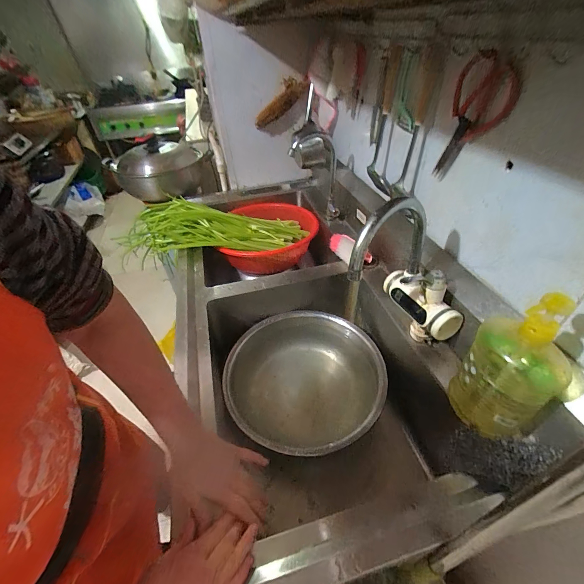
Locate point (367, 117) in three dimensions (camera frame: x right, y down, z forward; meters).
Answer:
(0.209, -0.483, 0.827)

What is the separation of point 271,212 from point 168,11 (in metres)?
0.639

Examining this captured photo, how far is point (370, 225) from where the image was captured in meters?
0.462

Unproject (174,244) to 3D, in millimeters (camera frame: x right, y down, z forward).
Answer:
(-354, -142, 897)

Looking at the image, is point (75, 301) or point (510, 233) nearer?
point (75, 301)

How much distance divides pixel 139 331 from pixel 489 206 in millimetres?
602

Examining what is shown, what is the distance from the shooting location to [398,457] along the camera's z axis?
0.689 meters

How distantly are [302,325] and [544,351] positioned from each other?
1.845 ft

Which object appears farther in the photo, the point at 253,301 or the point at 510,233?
the point at 253,301

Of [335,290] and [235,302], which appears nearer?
[235,302]

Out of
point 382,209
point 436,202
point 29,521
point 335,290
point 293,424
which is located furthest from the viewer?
point 335,290

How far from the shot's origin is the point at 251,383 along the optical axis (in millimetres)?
720

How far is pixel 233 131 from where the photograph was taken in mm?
1126

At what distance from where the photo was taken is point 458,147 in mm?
519

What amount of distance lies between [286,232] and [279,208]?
0.433 feet

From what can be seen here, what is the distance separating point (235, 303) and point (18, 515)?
1.862 ft

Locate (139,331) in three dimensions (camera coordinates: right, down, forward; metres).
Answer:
(-0.207, 0.053, 0.405)

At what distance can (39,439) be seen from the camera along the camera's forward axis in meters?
0.254

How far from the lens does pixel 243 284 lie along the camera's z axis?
2.551ft

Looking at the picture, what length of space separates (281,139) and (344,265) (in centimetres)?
57.3

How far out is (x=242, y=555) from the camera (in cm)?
37.9

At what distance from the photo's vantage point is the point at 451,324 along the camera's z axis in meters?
0.545

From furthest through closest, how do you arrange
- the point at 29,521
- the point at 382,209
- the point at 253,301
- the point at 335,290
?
the point at 335,290
the point at 253,301
the point at 382,209
the point at 29,521
